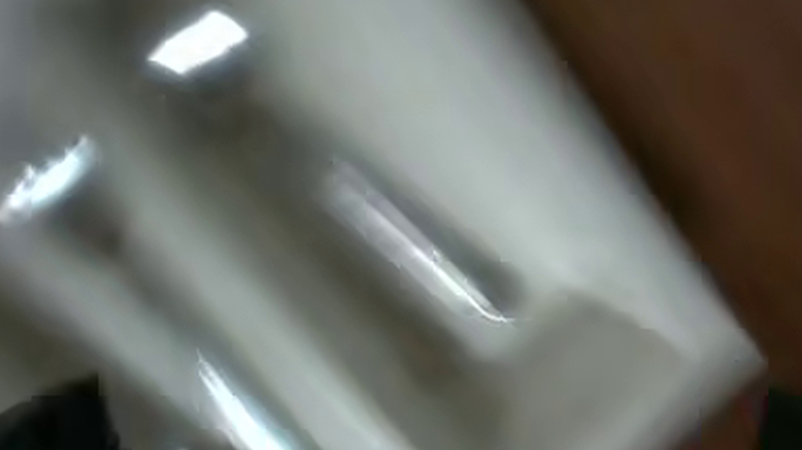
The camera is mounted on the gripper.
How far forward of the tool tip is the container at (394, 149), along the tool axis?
Approximately 17.4cm

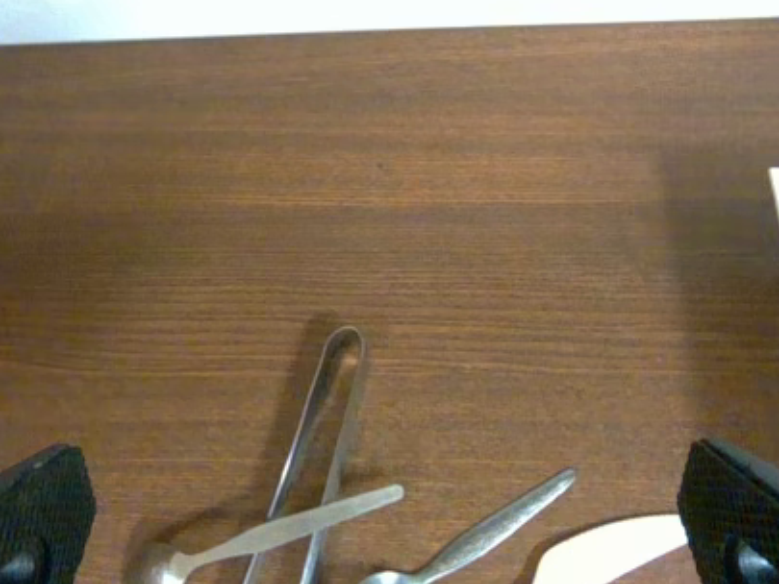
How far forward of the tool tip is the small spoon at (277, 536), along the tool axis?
Approximately 12.5cm

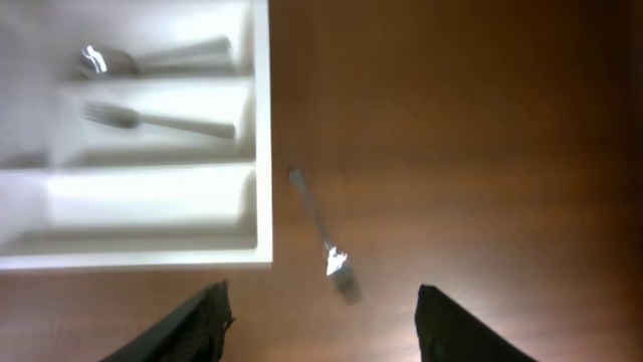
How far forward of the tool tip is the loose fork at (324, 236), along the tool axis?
Approximately 29.4cm

